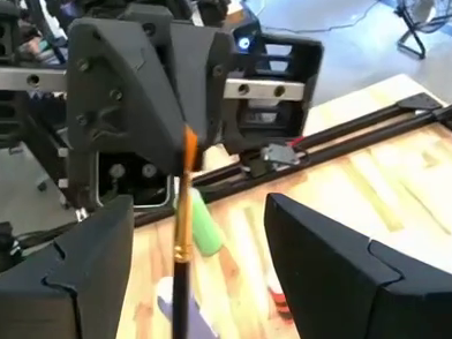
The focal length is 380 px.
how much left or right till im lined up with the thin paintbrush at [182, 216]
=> Left: 0.007m
